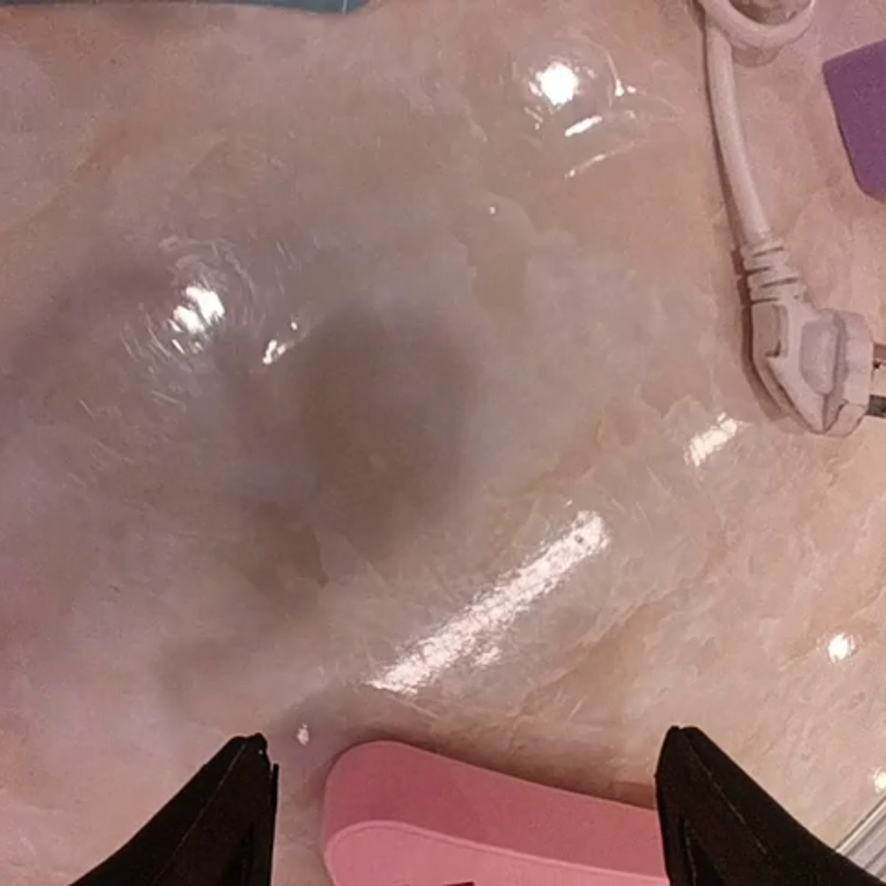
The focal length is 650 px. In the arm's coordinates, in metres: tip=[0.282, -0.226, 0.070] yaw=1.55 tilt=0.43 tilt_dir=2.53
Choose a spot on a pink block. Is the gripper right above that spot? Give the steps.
Pink block: pixel (414, 816)
Going straight down, the gripper lands at: (398, 630)
Offset right in the image: about -0.003 m
Offset up in the image: about -0.035 m
Image right, in the arm's axes = (cos(yaw), sin(yaw)) = (cos(1.55), sin(1.55)) = (0.021, 1.000)
Image up, in the arm's axes = (-sin(yaw), cos(yaw)) = (-1.000, 0.021)
Move = offset right * image right + offset up * image up = -0.003 * (0.021, 1.000) + (-0.035) * (-1.000, 0.021) = (0.035, -0.004) m
Target = tip + move = (0.282, -0.226) + (0.035, -0.004) = (0.317, -0.230) m
Length of the move = sqrt(0.035^2 + (-0.004)^2) = 0.035 m
Lined up (within 0.02 m)? 0.035 >= 0.02, so no
